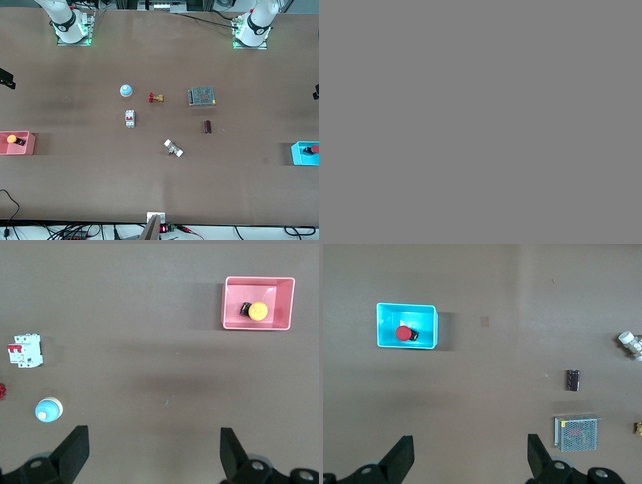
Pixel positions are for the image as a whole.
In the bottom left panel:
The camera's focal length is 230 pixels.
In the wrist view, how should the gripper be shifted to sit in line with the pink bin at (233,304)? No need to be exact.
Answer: Jog 16 centimetres right and 13 centimetres up.
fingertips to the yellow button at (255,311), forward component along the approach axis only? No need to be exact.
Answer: Something like 32 centimetres.
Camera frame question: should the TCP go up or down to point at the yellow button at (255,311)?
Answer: Should be up.
